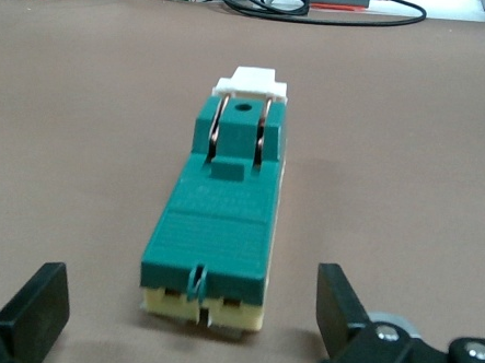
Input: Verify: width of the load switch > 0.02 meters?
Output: yes
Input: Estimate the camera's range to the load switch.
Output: 0.163 meters
